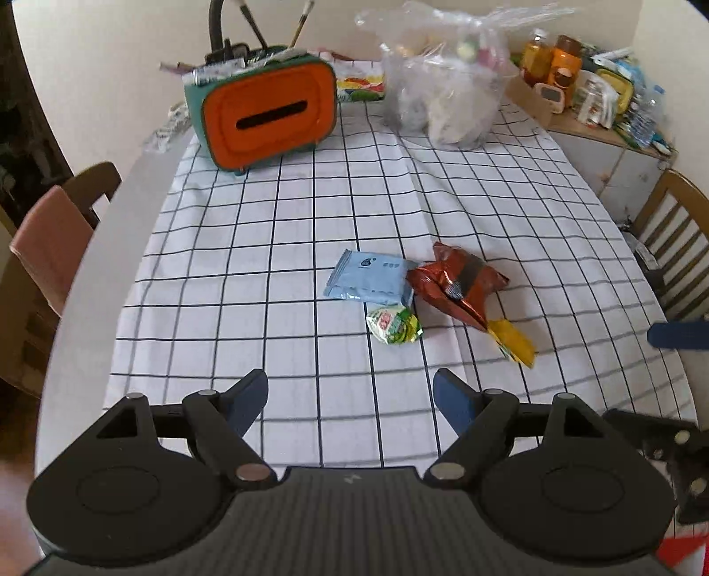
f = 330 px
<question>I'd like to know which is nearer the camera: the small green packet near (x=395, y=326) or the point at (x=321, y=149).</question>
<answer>small green packet near (x=395, y=326)</answer>
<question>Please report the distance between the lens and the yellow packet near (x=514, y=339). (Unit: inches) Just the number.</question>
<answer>10.3</answer>
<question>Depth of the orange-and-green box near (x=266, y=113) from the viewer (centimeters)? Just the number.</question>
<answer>37.5</answer>
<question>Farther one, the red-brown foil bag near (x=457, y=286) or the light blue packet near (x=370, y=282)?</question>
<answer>light blue packet</answer>
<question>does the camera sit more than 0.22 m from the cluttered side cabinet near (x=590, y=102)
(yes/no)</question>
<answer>Yes.</answer>
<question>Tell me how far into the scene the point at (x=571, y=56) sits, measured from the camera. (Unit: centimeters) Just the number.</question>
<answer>47.4</answer>
